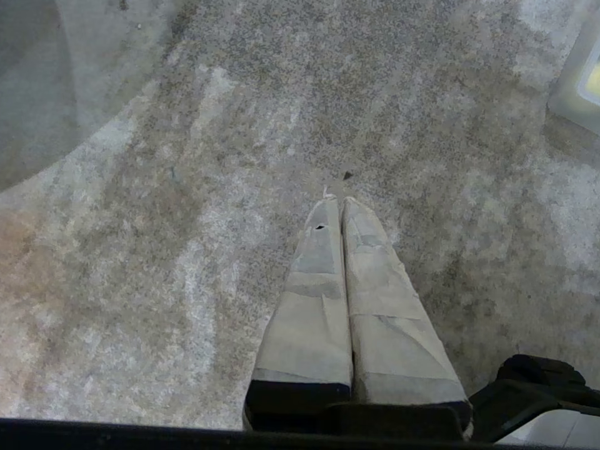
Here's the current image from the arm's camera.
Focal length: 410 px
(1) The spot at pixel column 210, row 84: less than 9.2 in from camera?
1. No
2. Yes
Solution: 1
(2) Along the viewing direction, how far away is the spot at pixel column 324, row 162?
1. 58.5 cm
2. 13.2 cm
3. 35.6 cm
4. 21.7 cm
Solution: 1
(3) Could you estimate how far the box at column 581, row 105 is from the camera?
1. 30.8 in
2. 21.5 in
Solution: 2
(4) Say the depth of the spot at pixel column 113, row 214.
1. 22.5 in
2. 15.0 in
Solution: 1
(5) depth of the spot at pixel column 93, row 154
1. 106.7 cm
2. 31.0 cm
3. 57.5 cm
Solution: 3
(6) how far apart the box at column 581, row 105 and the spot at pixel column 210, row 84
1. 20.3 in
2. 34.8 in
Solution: 1
